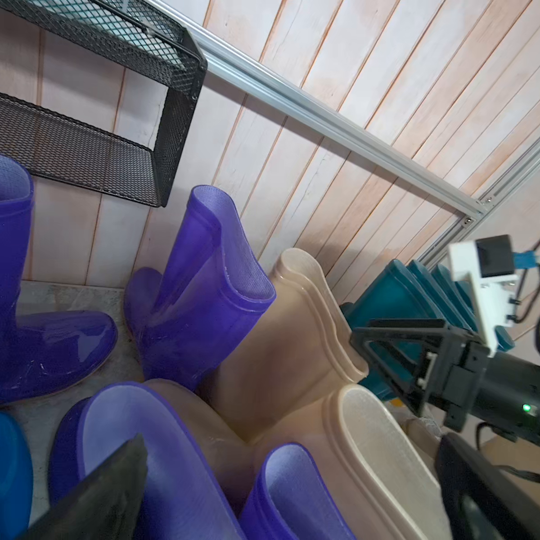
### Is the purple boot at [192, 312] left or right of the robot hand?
Left

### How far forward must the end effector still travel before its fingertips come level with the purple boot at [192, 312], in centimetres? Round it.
19 cm

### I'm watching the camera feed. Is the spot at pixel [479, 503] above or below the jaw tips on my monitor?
Below

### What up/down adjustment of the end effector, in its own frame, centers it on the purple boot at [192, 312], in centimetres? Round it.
Down 8 cm

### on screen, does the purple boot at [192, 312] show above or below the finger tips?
Above

